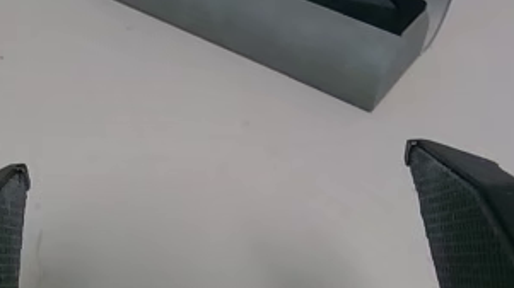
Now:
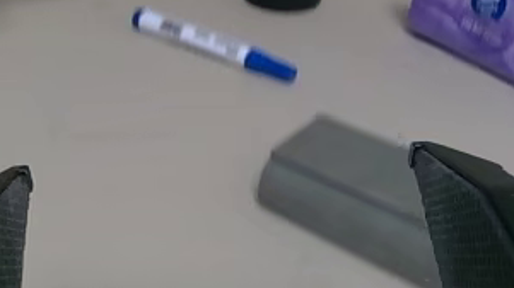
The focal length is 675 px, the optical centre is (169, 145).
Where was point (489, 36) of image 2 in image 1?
out of view
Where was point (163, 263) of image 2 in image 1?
out of view
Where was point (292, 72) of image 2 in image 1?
out of view
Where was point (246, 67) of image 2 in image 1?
out of view
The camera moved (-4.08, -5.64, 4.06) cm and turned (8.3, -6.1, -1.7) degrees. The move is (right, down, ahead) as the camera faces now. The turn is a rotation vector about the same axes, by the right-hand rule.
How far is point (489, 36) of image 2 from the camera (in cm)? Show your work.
Same point in image 1: out of view, so can't triangulate
Depth by eye ≈ 41.1 cm
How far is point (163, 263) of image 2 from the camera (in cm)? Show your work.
Same point in image 1: out of view, so can't triangulate
Depth by eye ≈ 27.6 cm
